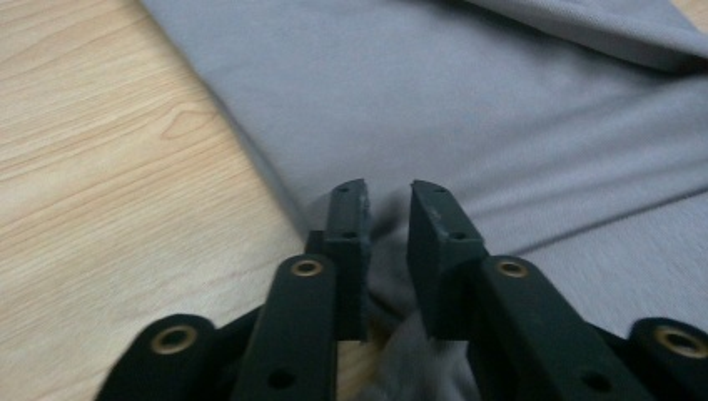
true distance pixel <35, 121> to pixel <501, 131>:
16.9 centimetres
depth to pixel <443, 203>:
8.8 centimetres
line length pixel <443, 203> to pixel <159, 335>:
6.5 centimetres
